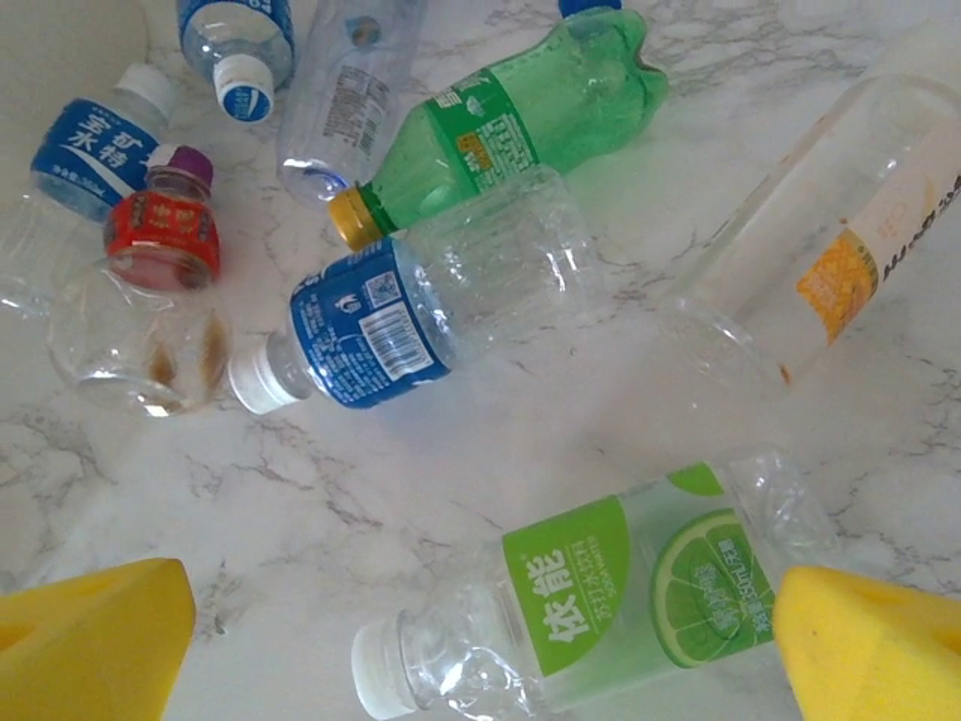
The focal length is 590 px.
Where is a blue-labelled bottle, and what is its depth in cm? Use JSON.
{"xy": [87, 164], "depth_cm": 30.4}
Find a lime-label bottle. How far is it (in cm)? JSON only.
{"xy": [649, 582], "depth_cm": 17.5}
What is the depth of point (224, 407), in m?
0.301
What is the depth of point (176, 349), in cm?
29.9
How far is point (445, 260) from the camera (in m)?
0.226
